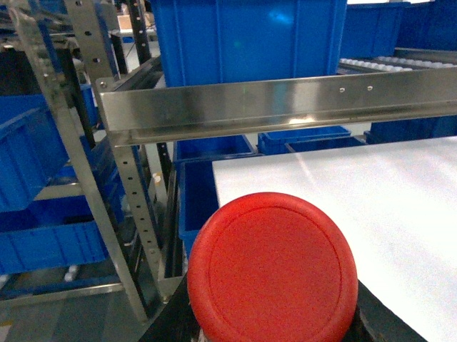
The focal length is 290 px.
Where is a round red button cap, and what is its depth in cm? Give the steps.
Pixel: (273, 269)
Endpoints: (188, 267), (355, 267)
Size in pixels = 355 - 188 = 167 px
Actual size ≈ 3.9 cm
Distance = focal length · actual size / size in pixels = 290 · 3.9 / 167 = 6.8 cm
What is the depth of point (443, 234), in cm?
45.1
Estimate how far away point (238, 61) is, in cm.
50.4
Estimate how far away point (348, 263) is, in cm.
6.7
